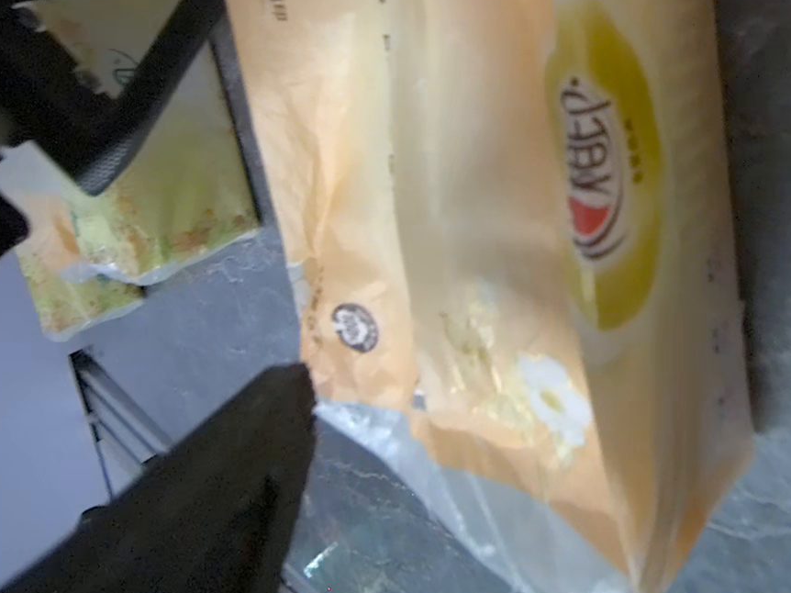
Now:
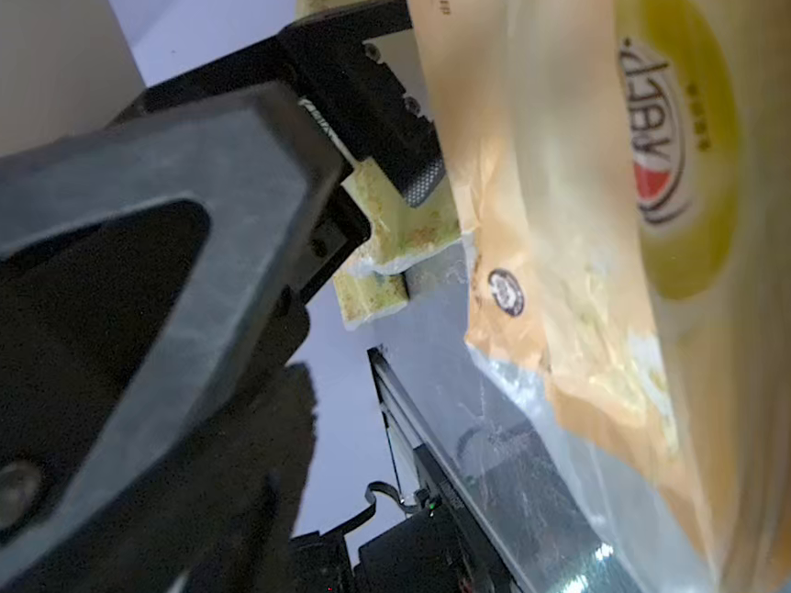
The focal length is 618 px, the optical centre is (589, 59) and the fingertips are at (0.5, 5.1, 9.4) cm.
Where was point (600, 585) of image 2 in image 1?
[420, 585]
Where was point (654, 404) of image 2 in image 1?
[544, 422]
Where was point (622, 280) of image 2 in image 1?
[514, 308]
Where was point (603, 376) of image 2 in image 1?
[487, 404]
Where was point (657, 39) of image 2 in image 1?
[600, 78]
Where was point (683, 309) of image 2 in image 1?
[614, 337]
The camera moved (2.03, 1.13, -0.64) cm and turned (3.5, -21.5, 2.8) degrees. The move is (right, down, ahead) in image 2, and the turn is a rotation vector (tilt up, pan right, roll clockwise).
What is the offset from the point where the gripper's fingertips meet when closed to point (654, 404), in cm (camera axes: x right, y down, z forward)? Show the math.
In image 1: (544, 422)
Lens distortion: small
With the camera's turn undone = (544, 422) rotated by (-3.5, 21.5, -2.8) degrees = (806, 492)
Shift in x = 806 - 654 = 152 px
Pixels from centre = 806 - 589 = 217 px
Depth = (focal length * move right - pixels from centre * move ahead) / shift = (618 * 2.03 - 217 * (-0.64)) / 152 = (1254.54 - (-138.88)) / 152 = 1393.42 / 152 = 9.2 cm
Right of the camera ~ 1.0 cm
Down from the camera ~ 4.8 cm
From the fingertips = (right, down, depth) - fingertips = (1.0, 4.8, 9.2) - (0.5, 5.1, 9.4) = (0.5, -0.3, -0.2) cm
Between the fingers? yes
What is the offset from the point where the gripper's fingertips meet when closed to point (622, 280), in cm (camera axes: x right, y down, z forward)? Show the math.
In image 1: (514, 308)
Lens distortion: small
With the camera's turn undone = (514, 308) rotated by (-3.5, 21.5, -2.8) degrees = (765, 359)
Shift in x = 765 - 622 = 143 px
Pixels from centre = 765 - 589 = 176 px
Depth = (focal length * move right - pixels from centre * move ahead) / shift = (618 * 2.03 - 176 * (-0.64)) / 143 = (1254.54 - (-112.64)) / 143 = 1367.18 / 143 = 9.6 cm
Right of the camera ~ 0.5 cm
Down from the camera ~ 3.2 cm
From the fingertips = (right, down, depth) - fingertips = (0.5, 3.2, 9.6) - (0.5, 5.1, 9.4) = (0.0, -1.9, 0.2) cm
Between the fingers? maybe
